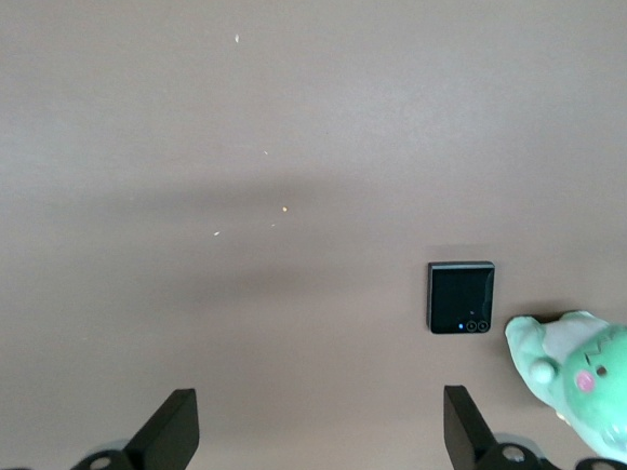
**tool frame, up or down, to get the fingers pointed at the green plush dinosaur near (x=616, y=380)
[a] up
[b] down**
b

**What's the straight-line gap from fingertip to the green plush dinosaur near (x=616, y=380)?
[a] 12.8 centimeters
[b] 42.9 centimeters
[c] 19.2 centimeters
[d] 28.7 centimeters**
d

